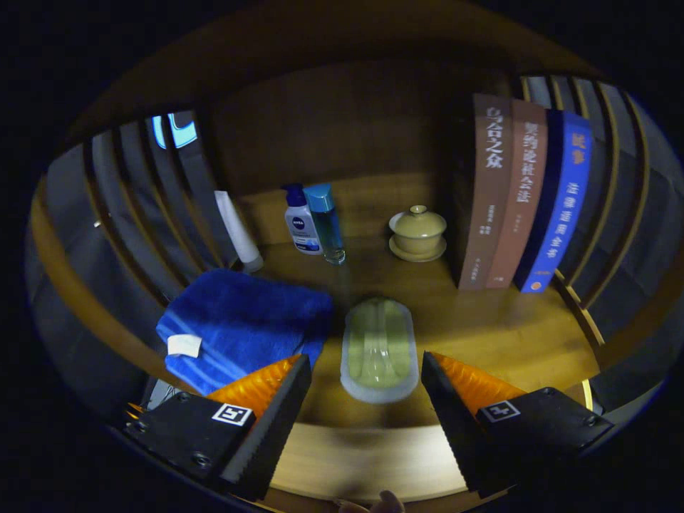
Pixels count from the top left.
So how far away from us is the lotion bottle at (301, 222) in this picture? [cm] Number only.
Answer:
35.7
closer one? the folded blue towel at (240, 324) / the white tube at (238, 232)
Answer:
folded blue towel
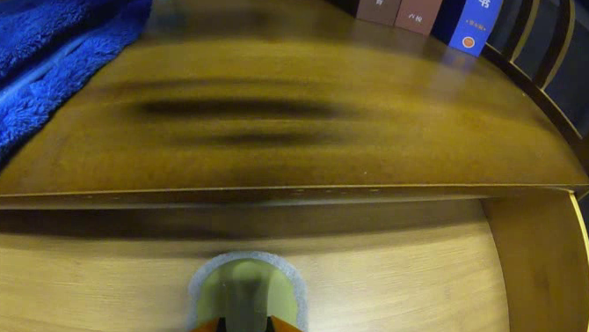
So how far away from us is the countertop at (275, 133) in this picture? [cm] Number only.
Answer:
9.9
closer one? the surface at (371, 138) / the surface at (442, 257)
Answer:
surface at (371, 138)
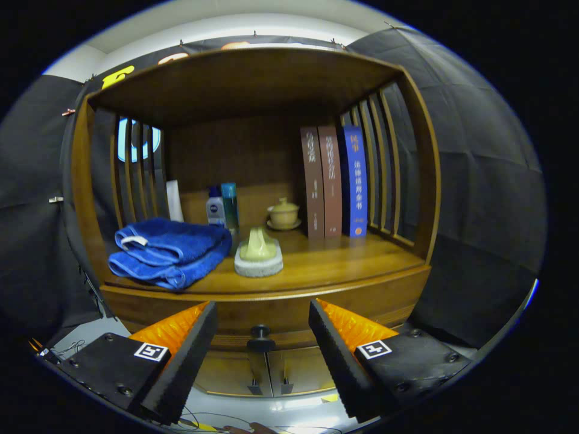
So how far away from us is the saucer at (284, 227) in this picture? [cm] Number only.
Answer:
47.8
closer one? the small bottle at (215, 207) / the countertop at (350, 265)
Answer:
countertop
